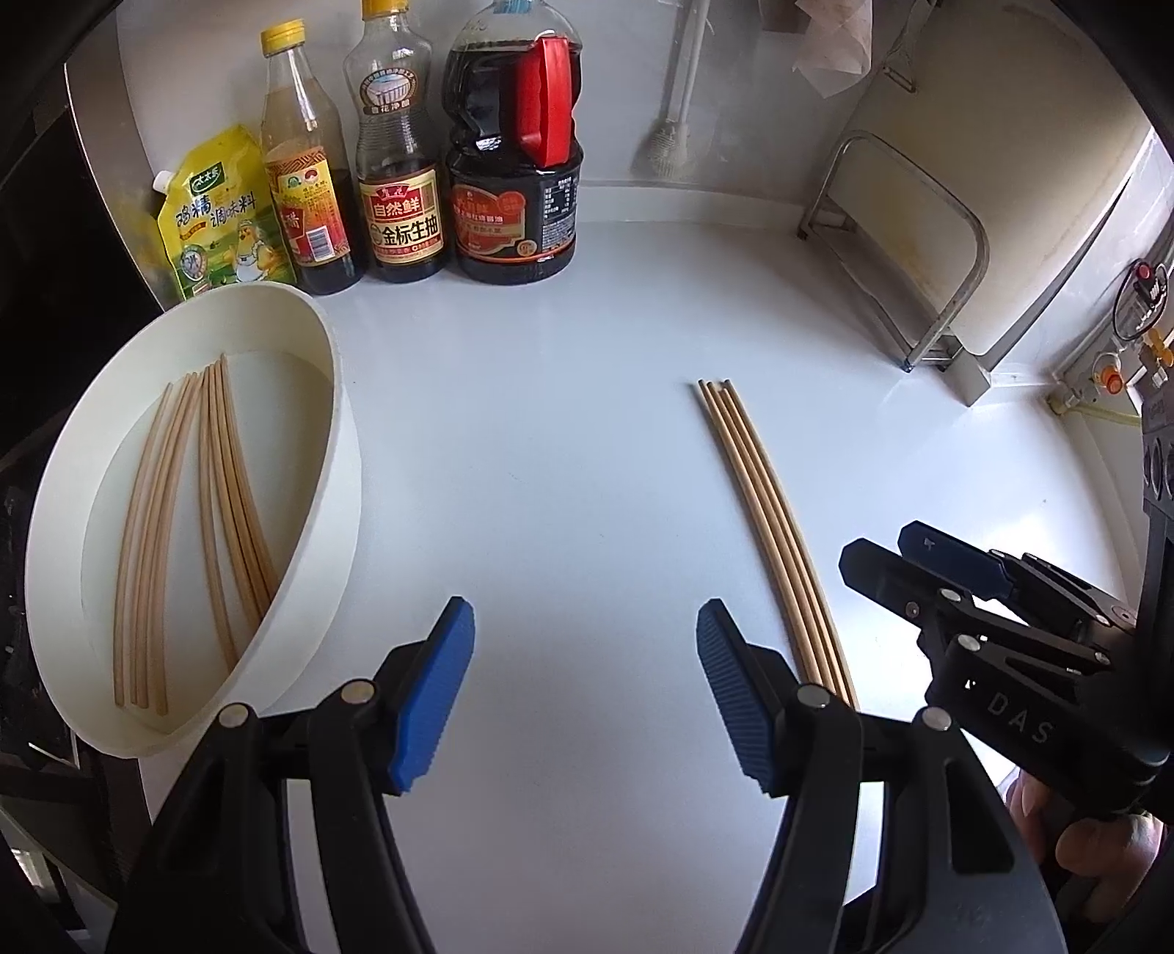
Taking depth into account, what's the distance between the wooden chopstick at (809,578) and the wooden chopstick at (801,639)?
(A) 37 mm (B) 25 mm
A
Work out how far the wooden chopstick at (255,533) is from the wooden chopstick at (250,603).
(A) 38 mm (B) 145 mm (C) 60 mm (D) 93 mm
A
